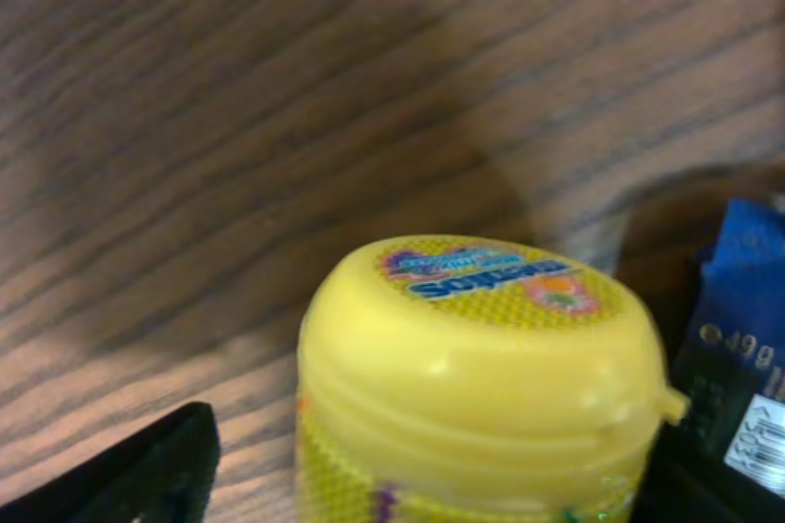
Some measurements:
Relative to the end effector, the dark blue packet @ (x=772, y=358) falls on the right.
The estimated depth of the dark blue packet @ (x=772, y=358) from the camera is 0.081 metres.
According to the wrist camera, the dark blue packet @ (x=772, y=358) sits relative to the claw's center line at 0.022 metres up.
